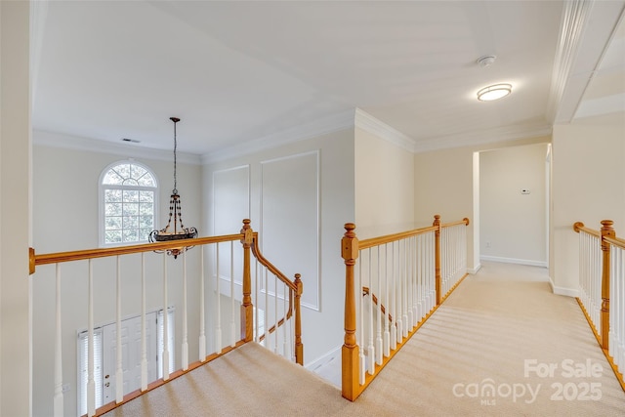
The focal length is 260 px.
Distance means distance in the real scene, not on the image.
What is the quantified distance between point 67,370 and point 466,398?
5860 mm

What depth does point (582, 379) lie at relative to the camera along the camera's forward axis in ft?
5.85

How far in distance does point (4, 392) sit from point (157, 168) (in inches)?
207

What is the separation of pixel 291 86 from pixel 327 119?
1.01 meters

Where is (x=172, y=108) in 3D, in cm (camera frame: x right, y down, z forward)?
(-176, -125, 330)

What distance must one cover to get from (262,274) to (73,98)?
3324 mm

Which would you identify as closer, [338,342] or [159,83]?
[159,83]

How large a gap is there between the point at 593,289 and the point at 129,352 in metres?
6.94

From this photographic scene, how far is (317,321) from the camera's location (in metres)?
3.71

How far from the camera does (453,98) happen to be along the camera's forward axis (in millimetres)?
2967

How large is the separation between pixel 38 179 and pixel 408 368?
5.74 m

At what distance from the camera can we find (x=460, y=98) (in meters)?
2.96

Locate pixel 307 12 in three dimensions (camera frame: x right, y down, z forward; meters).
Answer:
(-0.03, -1.25, 1.68)

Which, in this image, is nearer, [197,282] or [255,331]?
[255,331]

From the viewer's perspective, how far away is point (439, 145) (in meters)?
4.66

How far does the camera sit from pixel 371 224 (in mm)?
3727

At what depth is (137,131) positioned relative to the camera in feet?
13.7

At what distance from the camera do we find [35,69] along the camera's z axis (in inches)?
83.0

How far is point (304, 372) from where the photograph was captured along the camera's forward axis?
6.31 feet

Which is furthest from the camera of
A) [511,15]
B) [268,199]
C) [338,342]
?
[268,199]

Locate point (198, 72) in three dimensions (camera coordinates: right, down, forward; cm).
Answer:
(-106, -126, 244)

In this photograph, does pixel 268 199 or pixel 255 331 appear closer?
pixel 255 331

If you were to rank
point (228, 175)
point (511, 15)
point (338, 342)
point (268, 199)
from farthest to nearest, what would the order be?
point (228, 175), point (268, 199), point (338, 342), point (511, 15)
